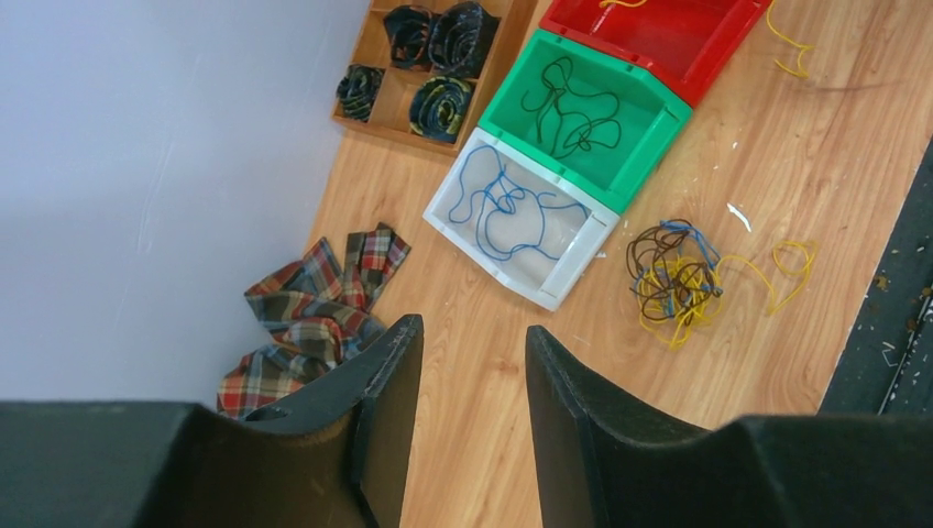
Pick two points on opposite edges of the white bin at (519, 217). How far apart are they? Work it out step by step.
True span ≈ 18.5 cm
Edge pixels: (448, 174), (585, 266)
Span in the image = sqrt((585 - 448)^2 + (266 - 174)^2) = 165 px
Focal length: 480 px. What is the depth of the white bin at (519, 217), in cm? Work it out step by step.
Distance from the camera = focal length * true span / span in the image = 480 * 18.5 / 165 = 53.8 cm
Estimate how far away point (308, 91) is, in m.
0.701
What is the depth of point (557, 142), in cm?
55.1
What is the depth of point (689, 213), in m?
0.470
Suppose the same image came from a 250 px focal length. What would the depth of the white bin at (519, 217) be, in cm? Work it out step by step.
Distance from the camera = focal length * true span / span in the image = 250 * 18.5 / 165 = 28.0 cm
